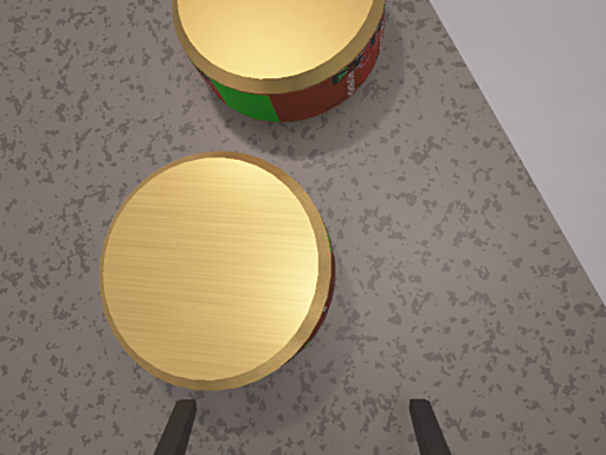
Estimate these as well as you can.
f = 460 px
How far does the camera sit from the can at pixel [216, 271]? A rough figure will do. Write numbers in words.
One hundred fifty-eight millimetres.
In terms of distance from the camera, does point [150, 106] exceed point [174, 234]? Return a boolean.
True
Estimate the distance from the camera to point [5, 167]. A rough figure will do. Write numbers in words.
Two hundred seventeen millimetres.
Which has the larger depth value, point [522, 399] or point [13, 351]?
Point [13, 351].
